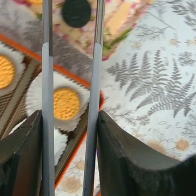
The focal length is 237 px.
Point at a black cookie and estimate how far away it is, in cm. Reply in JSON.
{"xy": [76, 11], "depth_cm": 33.7}
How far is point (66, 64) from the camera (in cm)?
36.2
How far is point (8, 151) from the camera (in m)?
0.08
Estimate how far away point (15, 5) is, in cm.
34.4
